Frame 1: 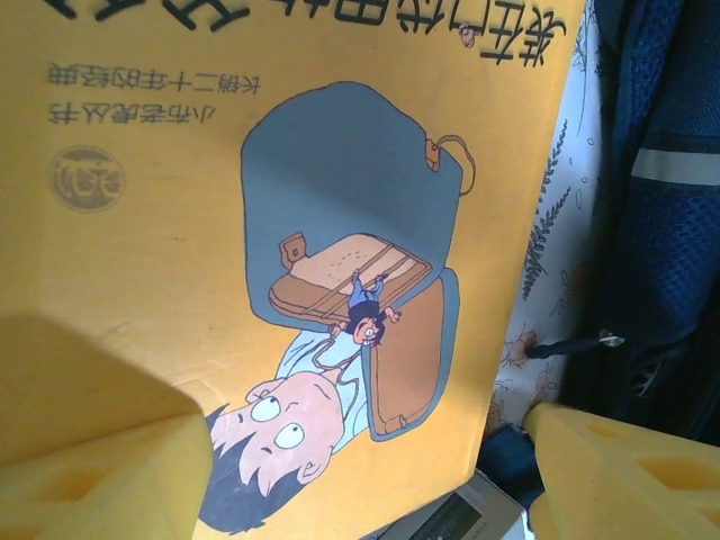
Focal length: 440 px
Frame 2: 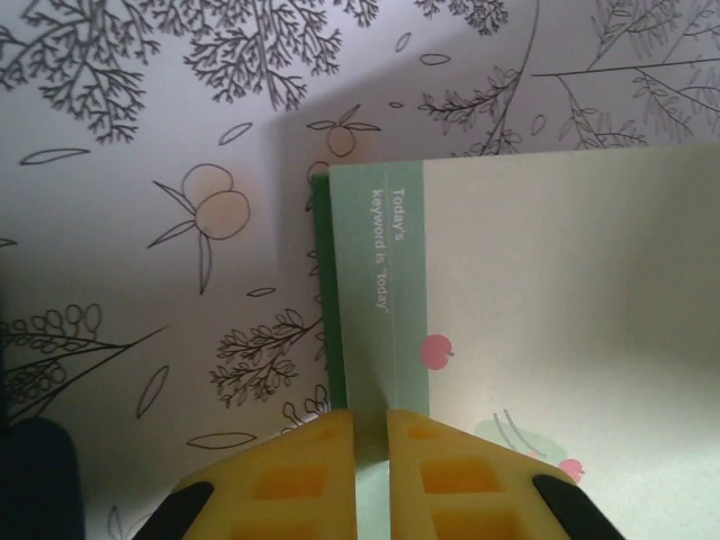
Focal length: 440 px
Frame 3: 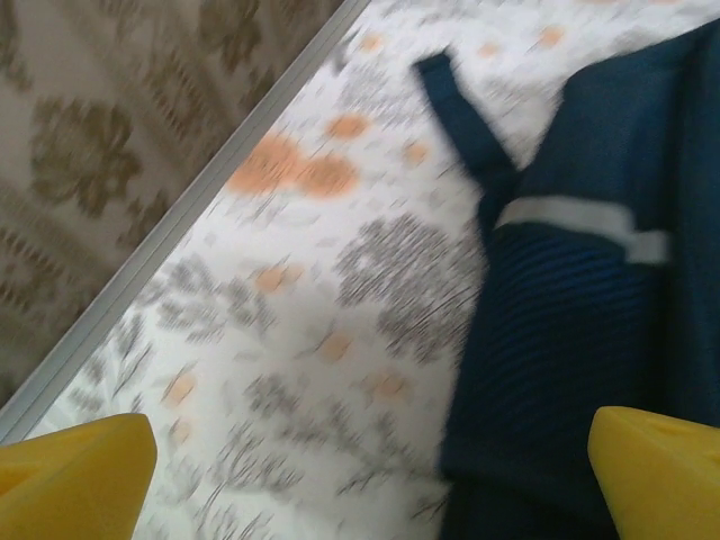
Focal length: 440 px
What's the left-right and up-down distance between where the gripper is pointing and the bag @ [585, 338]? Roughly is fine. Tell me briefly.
Just 58 mm to the right and 4 mm up.
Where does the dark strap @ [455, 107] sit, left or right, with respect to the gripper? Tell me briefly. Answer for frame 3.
Right, that's it.
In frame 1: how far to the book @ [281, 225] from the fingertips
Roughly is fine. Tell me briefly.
My estimate: 48 mm.
